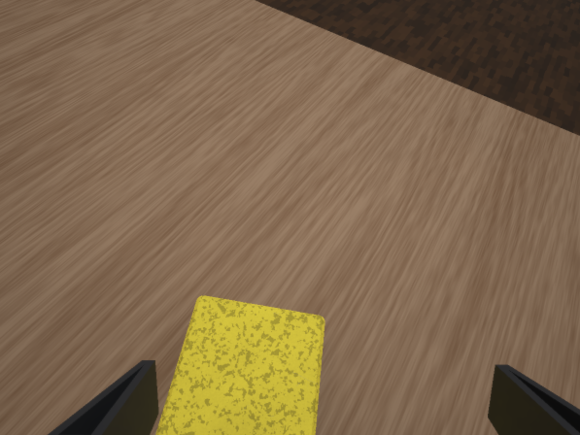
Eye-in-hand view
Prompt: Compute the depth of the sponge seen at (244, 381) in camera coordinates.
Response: 6.7 inches

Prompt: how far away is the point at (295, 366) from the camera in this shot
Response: 7.0 inches

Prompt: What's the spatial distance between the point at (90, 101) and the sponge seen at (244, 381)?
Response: 10.3 inches

